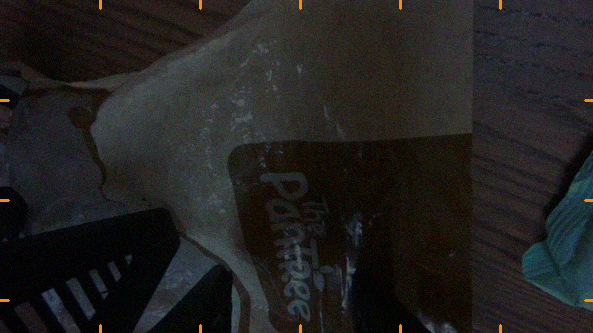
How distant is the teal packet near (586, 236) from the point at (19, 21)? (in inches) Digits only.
9.4
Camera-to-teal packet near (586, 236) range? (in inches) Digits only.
3.7
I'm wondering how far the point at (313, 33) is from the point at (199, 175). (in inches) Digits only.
2.4
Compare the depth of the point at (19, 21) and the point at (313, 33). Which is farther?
point at (19, 21)
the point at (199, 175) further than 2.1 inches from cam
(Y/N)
Y.
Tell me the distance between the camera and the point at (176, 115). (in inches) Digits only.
4.5
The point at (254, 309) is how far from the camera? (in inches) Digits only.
5.1
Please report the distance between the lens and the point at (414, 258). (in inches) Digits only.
4.7
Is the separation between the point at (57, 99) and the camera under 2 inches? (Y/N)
N.
